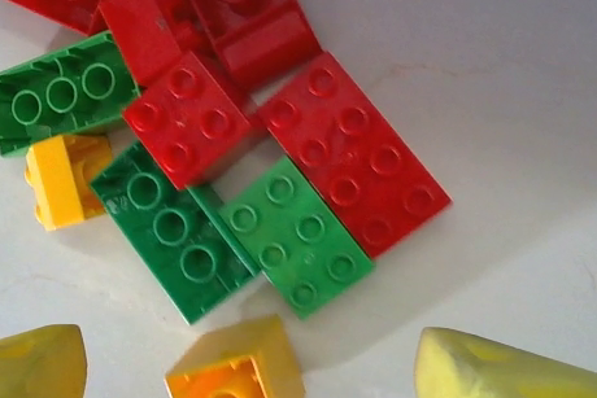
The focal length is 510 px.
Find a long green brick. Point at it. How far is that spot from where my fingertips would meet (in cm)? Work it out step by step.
Where the fingertips would meet: pixel (251, 350), depth ≈ 9.4 cm
Long green brick: pixel (161, 219), depth ≈ 18.1 cm
Ahead = object depth - fingertip depth = 18.1 - 9.4 = 8.7 cm
Right of the fingertips ≈ -3.1 cm
Down from the fingertips ≈ -1.6 cm
Distance = sqrt(ahead^2 + right^2 + down^2) = sqrt(8.7^2 + (-3.1)^2 + (-1.6)^2) = 9.4 cm
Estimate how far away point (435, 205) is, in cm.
16.0
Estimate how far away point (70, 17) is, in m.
0.186
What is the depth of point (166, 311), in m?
0.205
